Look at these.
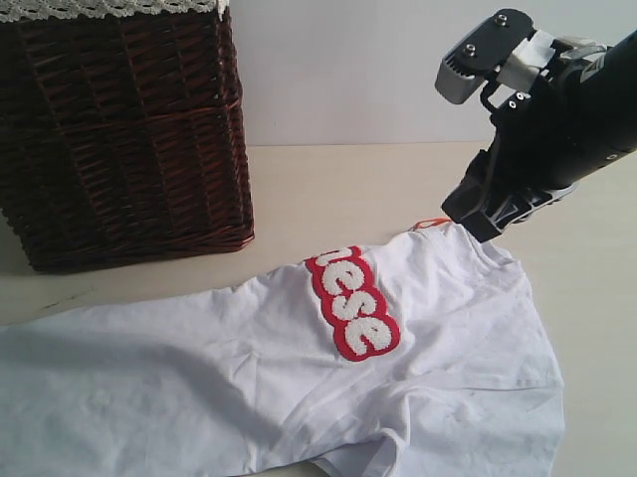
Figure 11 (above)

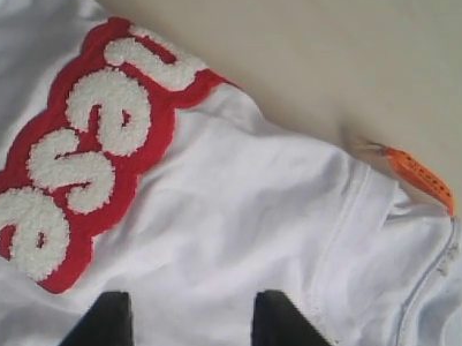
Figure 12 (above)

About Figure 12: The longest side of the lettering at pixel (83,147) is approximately 13.0 centimeters.
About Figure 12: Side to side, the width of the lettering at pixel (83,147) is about 6.2 centimeters.
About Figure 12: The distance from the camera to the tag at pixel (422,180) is 31.3 centimeters.
